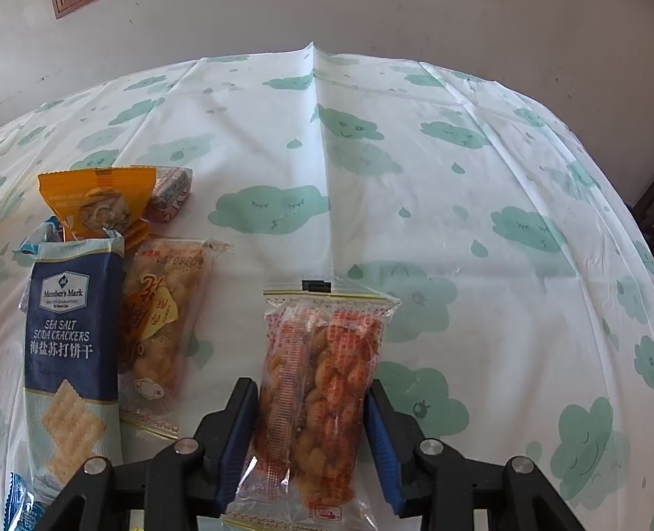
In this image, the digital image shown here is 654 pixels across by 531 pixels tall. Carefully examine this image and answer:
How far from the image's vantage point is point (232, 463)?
0.068m

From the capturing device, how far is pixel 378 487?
0.330ft

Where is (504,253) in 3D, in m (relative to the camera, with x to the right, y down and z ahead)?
(0.113, -0.010, 0.178)

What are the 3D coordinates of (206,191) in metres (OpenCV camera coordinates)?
(-0.077, -0.050, 0.192)

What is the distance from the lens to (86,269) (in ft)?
0.332

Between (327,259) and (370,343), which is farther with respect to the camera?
(327,259)

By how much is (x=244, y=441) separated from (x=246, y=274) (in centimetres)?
8.9

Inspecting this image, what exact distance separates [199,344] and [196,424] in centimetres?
3.7

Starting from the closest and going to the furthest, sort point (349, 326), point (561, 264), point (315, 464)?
point (315, 464)
point (349, 326)
point (561, 264)

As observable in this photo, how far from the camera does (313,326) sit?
112 mm

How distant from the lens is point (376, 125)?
0.841ft

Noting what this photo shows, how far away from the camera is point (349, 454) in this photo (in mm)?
93

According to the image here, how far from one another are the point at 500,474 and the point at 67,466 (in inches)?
6.08

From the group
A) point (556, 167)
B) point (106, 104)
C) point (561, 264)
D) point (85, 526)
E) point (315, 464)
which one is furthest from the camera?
point (106, 104)

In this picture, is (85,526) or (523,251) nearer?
(85,526)

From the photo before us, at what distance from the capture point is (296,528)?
87 mm

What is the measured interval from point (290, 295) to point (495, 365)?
0.106 meters

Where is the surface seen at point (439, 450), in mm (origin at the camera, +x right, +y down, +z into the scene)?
(31, 48, 70)

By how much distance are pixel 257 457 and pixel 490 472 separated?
7.8 centimetres

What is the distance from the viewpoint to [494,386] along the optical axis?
0.128 meters

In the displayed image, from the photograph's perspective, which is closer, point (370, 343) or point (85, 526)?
point (85, 526)

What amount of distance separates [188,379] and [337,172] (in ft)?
0.517

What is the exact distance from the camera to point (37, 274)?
99 mm
